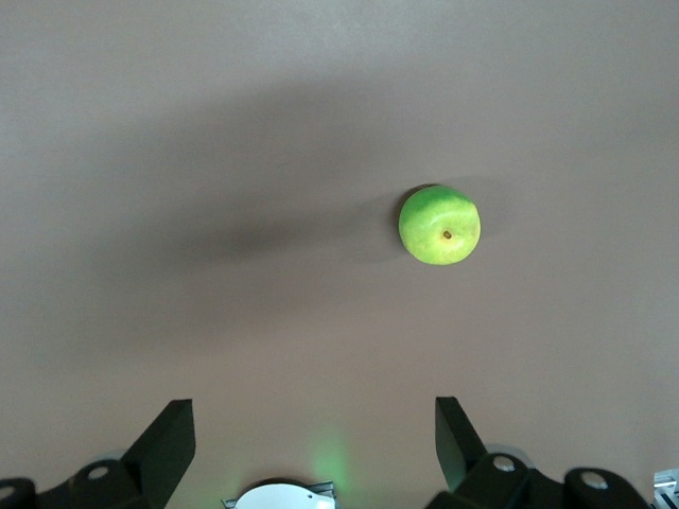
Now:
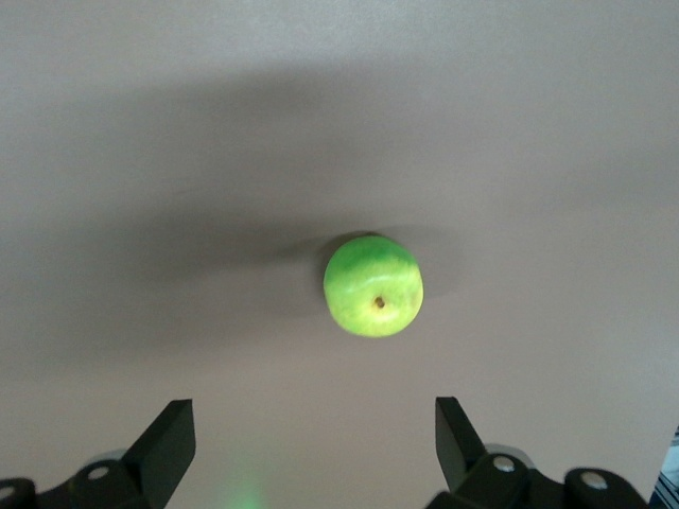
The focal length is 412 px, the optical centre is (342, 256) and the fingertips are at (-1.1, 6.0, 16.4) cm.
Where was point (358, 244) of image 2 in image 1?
[425, 191]
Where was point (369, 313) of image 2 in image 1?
[440, 243]
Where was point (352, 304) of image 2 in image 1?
[427, 237]
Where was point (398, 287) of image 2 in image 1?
[461, 220]
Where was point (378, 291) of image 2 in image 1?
[446, 224]
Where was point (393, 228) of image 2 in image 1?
[449, 180]
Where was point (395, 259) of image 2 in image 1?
[457, 198]
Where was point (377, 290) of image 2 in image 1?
[445, 223]
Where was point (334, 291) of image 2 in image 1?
[411, 228]
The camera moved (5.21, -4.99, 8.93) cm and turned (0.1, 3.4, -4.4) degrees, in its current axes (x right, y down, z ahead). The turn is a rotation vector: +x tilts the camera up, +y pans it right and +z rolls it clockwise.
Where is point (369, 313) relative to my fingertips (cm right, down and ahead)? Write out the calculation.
In image 1: (440, 243)
Lens distortion: small
With the camera's turn undone = (440, 243) rotated by (-0.1, -3.4, 4.4) degrees = (415, 250)
Shift in y = 250 - 313 = -63 px
Pixels from centre = 250 - 256 = -6 px
Depth = (focal length * move down - pixels from centre * move ahead) / shift = (412 * (-4.99) - (-6) * 8.93) / (-63) = (-2055.88 - (-53.58)) / (-63) = -2002.3 / (-63) = 31.8 cm
Right of the camera = (x - centre x) * depth / focal length = (369 - 342) * 31.8 / 412 = 2.1 cm
Down from the camera = (y - centre y) * depth / focal length = (313 - 256) * 31.8 / 412 = 4.4 cm
Offset = (right, down, depth) - fingertips = (2.1, 4.4, 31.8) - (-1.1, 6.0, 16.4) = (3.2, -1.6, 15.4) cm
Is that point where the fingertips would close? no
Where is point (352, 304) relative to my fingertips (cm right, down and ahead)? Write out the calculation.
In image 1: (427, 237)
Lens distortion: small
With the camera's turn undone = (427, 237) rotated by (-0.1, -3.4, 4.4) degrees = (403, 243)
Shift in y = 243 - 304 = -61 px
Pixels from centre = 243 - 256 = -13 px
Depth = (focal length * move down - pixels from centre * move ahead) / shift = (412 * (-4.99) - (-13) * 8.93) / (-61) = (-2055.88 - (-116.09)) / (-61) = -1939.79 / (-61) = 31.8 cm
Right of the camera = (x - centre x) * depth / focal length = (352 - 342) * 31.8 / 412 = 0.8 cm
Down from the camera = (y - centre y) * depth / focal length = (304 - 256) * 31.8 / 412 = 3.7 cm
Offset = (right, down, depth) - fingertips = (0.8, 3.7, 31.8) - (-1.1, 6.0, 16.4) = (1.9, -2.3, 15.4) cm
Is that point where the fingertips would close? no
